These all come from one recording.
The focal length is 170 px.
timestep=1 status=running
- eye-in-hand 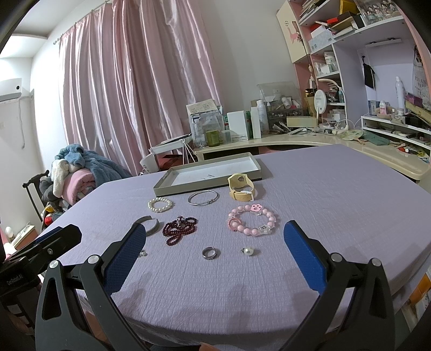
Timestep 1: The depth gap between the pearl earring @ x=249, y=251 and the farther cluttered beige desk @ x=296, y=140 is 592 mm.
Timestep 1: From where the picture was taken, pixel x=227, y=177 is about 417 mm away.
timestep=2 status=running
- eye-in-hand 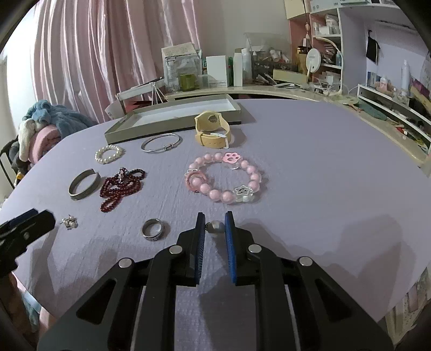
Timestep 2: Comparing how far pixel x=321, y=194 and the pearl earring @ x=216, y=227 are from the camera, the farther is pixel x=321, y=194.
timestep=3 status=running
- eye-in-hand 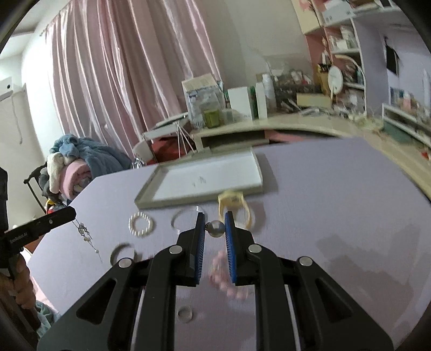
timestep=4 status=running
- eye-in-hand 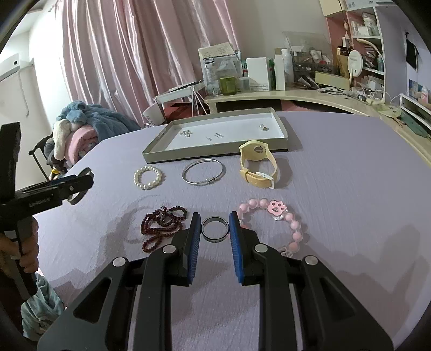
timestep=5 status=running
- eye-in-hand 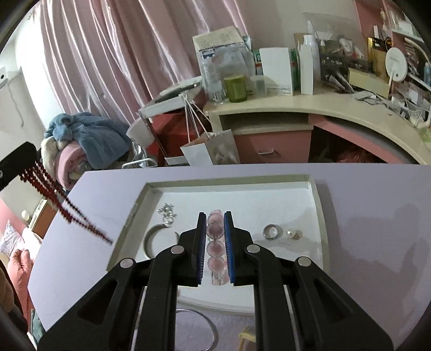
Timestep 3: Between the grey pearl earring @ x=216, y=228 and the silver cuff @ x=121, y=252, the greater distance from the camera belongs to the silver cuff.
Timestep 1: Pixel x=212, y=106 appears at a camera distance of 1075 mm.
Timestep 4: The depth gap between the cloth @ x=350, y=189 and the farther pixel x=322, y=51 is 521 mm.
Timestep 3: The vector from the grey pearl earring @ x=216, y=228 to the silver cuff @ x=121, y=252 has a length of 257 mm.
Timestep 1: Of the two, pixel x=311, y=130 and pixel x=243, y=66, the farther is pixel x=243, y=66.
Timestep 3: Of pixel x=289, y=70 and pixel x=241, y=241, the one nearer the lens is pixel x=241, y=241.
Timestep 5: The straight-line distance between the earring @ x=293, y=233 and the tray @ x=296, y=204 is 49 mm.
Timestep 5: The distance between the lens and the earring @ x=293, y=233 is 188 mm.
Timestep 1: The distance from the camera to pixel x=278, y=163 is 504 mm.
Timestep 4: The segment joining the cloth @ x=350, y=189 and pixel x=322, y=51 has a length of 1133 mm.
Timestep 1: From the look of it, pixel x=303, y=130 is 951 mm from the camera.
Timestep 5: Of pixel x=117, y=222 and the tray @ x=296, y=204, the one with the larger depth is pixel x=117, y=222.
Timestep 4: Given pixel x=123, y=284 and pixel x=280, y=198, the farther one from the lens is pixel x=280, y=198.
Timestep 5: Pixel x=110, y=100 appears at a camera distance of 920 mm.
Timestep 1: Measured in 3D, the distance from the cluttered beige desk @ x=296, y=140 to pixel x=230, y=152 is 411 mm.
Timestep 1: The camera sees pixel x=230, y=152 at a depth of 1030 mm.
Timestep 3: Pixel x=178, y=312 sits 158 mm from the camera.
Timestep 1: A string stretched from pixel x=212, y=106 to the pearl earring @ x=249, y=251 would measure 1044 mm.
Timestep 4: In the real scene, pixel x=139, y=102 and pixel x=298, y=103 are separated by 1106 mm, point to point.
